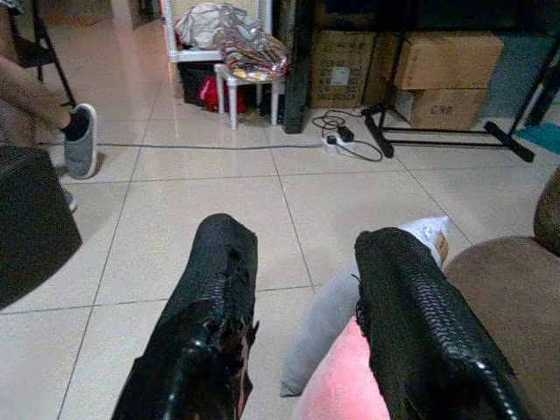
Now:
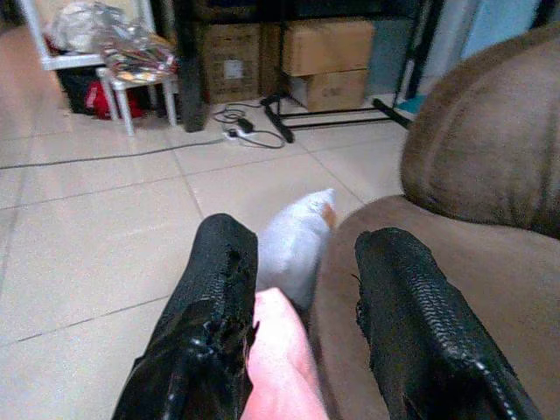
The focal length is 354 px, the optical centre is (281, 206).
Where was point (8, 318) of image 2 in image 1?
[111, 281]
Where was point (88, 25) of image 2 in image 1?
[214, 24]
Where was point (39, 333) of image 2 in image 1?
[134, 301]
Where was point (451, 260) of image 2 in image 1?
out of view
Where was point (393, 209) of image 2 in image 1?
[520, 253]
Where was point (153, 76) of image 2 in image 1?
[264, 76]
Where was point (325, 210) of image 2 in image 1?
[440, 240]
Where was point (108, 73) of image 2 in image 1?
[224, 69]
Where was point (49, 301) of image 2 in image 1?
[145, 273]
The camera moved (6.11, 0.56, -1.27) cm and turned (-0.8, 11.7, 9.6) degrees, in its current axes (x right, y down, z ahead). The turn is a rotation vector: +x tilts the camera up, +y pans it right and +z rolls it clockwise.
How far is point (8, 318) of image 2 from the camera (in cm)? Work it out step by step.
Same point in image 1: (111, 281)
Lens distortion: small
Without the rotation = (111, 281) rotated by (0.8, -11.7, -9.6) degrees = (30, 322)
Parallax in x = 30 - 8 = 22 px
Pixels from centre = 30 - 281 = -251 px
Depth = (focal length * move right - pixels from centre * move ahead) / parallax = (354 * 6.11 - (-251) * (-1.27)) / 22 = (2162.94 - 318.77) / 22 = 1844.17 / 22 = 83.8 cm
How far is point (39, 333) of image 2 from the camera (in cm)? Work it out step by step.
Same point in image 1: (134, 301)
Lens distortion: small
Without the rotation = (134, 301) rotated by (0.8, -11.7, -9.6) degrees = (62, 338)
Parallax in x = 62 - 39 = 23 px
Pixels from centre = 62 - 281 = -219 px
Depth = (focal length * move right - pixels from centre * move ahead) / parallax = (354 * 6.11 - (-219) * (-1.27)) / 23 = (2162.94 - 278.13) / 23 = 1884.81 / 23 = 81.9 cm
